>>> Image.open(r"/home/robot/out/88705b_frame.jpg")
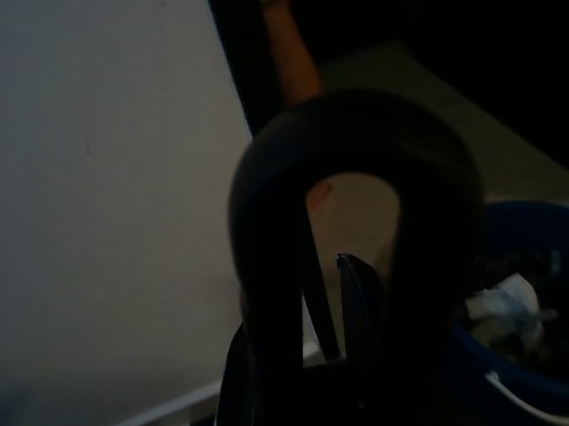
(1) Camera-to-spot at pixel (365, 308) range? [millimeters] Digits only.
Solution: 87
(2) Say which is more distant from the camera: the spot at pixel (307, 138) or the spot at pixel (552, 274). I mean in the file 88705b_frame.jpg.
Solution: spot at pixel (552, 274)
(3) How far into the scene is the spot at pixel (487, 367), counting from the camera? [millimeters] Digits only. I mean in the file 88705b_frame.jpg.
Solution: 481
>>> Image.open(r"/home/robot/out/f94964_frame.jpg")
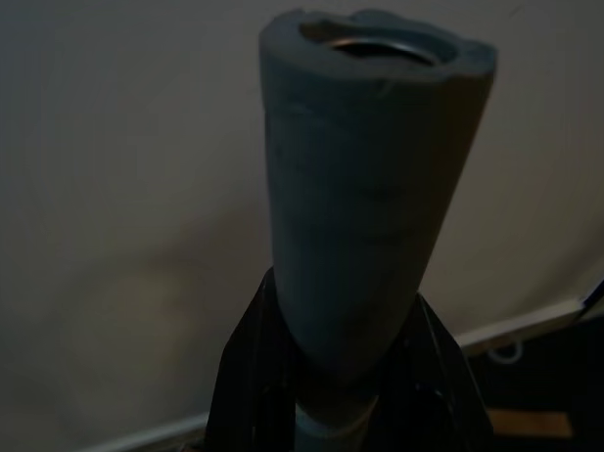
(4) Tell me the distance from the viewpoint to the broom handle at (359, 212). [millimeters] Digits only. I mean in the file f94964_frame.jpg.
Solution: 52
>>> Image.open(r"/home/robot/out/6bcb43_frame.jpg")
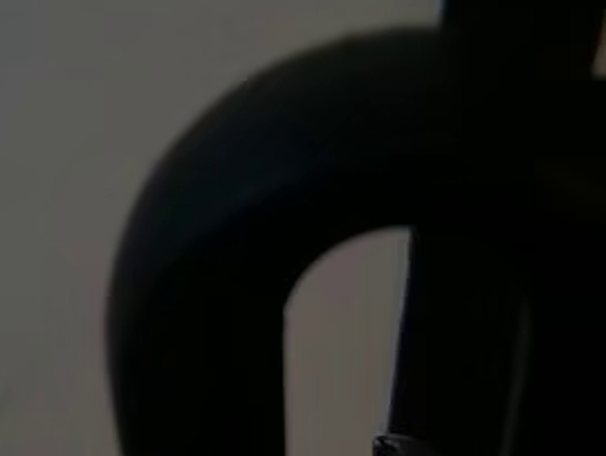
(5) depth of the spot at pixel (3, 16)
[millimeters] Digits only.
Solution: 222
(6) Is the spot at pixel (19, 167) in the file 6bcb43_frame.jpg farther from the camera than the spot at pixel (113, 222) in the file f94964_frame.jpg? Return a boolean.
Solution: False
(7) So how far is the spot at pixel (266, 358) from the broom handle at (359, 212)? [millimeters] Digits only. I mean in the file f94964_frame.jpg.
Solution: 28
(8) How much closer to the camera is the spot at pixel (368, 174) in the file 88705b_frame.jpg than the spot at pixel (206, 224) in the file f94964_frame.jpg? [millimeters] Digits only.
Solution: 245
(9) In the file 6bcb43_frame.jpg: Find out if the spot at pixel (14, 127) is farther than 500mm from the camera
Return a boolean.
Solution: False
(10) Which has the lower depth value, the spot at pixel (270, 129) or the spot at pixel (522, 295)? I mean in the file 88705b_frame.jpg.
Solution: spot at pixel (270, 129)
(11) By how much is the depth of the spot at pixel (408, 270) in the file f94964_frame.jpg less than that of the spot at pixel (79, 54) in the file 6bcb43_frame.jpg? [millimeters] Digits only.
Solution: 164
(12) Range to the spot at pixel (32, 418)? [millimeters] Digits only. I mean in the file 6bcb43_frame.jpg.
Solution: 276
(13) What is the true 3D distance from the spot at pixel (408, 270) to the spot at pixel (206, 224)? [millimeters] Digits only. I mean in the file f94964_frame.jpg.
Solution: 250
